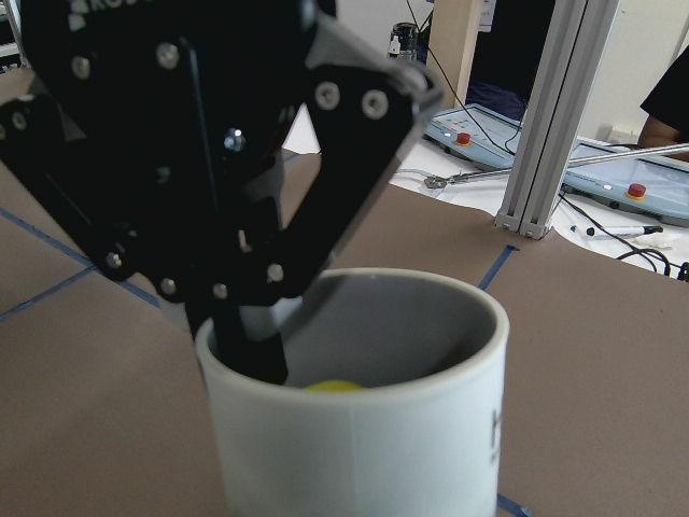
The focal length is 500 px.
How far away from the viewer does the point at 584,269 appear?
2.066 ft

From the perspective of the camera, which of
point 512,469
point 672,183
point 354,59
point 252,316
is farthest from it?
point 672,183

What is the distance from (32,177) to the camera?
15.1 cm

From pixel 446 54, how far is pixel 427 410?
126.3 cm

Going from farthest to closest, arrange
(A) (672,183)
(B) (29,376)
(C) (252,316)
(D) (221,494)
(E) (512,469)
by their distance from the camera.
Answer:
(A) (672,183) → (B) (29,376) → (E) (512,469) → (D) (221,494) → (C) (252,316)

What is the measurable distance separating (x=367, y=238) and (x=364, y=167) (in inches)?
21.30

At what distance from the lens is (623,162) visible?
106.9cm

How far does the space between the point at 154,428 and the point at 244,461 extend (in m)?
0.310

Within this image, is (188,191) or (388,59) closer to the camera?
(388,59)

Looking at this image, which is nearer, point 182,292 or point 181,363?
point 182,292

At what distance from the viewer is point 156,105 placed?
13.0cm

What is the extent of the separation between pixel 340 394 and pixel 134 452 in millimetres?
337

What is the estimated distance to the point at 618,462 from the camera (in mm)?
414

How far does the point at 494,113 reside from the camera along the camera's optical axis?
124.6 cm

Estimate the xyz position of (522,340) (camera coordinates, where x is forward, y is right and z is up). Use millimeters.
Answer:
(524, 186, -89)

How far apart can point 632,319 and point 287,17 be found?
56.9 centimetres

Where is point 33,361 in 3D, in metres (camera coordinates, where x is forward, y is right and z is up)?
(0.474, -0.298, -0.100)

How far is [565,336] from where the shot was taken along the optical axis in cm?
53.2

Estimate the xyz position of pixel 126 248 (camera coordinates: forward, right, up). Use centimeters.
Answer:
(15.7, -6.9, 0.3)

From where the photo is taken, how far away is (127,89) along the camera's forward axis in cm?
13.0

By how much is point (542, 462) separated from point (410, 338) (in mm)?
306

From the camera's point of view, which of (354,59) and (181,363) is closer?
(354,59)

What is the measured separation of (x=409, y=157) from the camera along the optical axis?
1102mm
